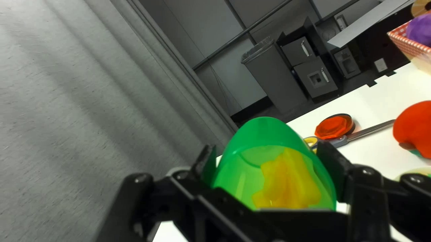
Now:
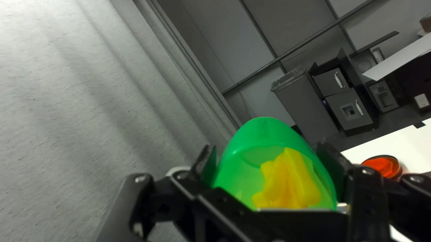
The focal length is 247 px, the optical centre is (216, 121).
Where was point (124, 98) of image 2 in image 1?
[86, 77]
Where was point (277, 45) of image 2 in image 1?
[245, 15]
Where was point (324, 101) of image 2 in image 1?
[293, 70]
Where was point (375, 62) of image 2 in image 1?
[339, 29]
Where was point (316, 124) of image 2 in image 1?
[285, 94]
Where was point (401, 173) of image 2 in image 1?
[353, 129]
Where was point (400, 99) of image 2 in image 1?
[362, 65]
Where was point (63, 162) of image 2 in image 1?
[24, 148]
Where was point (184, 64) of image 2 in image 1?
[150, 39]
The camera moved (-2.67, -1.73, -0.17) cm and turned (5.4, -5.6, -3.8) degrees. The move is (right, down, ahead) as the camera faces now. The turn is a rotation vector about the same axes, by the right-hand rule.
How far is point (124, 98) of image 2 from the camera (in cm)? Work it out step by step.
Match in image 1: (86, 77)
Lens distortion: small
Corrected for the turn = (86, 77) rotated by (-5.4, 5.6, 3.8) degrees = (119, 95)
Shift in x = 119 - 124 = -5 px, too small to triangulate
Depth ≈ 146.3 cm
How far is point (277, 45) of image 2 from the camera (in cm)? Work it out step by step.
Match in image 1: (245, 15)
Lens distortion: small
Corrected for the turn = (245, 15) rotated by (-5.4, 5.6, 3.8) degrees = (275, 43)
Shift in x = 275 - 277 = -2 px, too small to triangulate
Depth ≈ 274.7 cm
